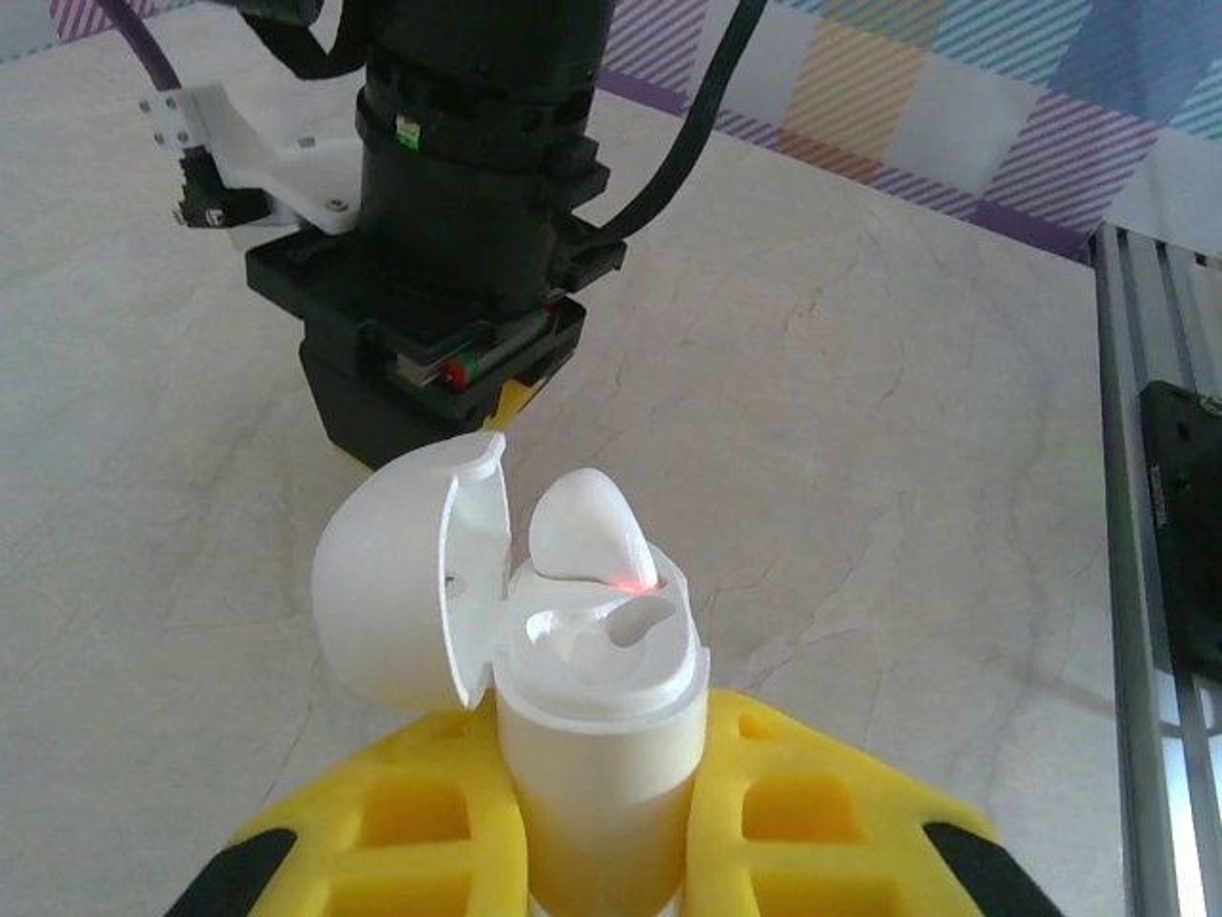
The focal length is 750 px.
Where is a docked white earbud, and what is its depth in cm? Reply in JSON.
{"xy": [577, 532], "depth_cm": 8.4}
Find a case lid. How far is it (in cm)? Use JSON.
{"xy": [392, 593], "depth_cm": 6.2}
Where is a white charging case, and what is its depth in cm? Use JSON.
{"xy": [592, 736], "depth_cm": 6.2}
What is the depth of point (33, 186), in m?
0.401
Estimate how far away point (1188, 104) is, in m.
0.518
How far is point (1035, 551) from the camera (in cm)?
34.1
